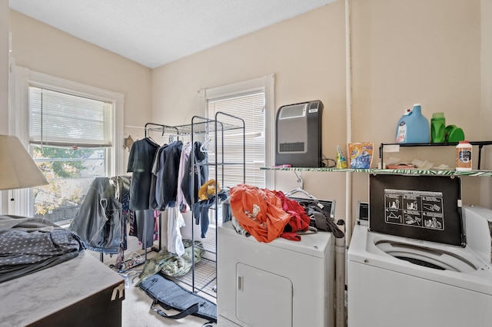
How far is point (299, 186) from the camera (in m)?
2.04
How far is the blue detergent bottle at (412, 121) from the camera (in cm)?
145.6
